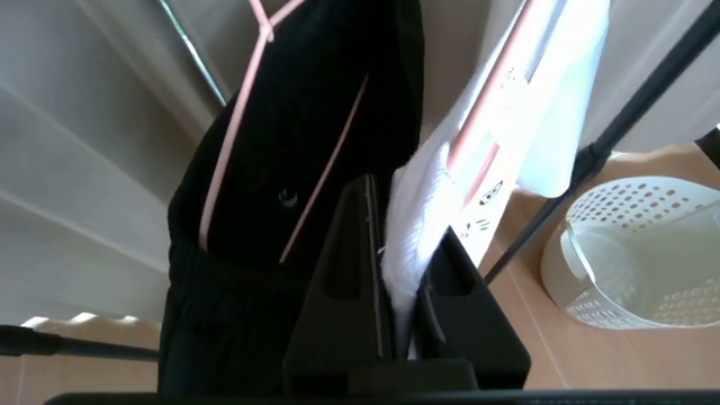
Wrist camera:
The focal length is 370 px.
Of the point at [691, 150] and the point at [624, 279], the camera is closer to the point at [624, 279].
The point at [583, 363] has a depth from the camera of 1039 mm.
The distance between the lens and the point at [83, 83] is 454 mm.
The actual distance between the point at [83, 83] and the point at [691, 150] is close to 1720 mm.
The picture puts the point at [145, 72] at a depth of 459 mm.
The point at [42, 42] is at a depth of 403 mm.
